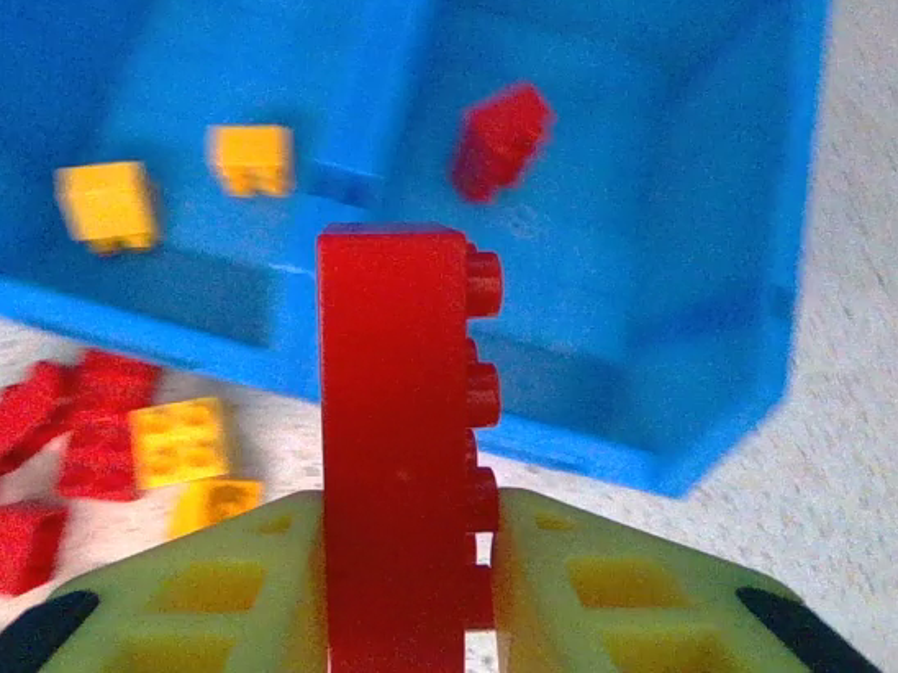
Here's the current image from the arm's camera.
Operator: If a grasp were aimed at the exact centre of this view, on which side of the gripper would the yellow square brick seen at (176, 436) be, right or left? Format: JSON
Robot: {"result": "left"}
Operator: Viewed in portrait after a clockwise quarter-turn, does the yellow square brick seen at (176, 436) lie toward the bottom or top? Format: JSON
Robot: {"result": "top"}
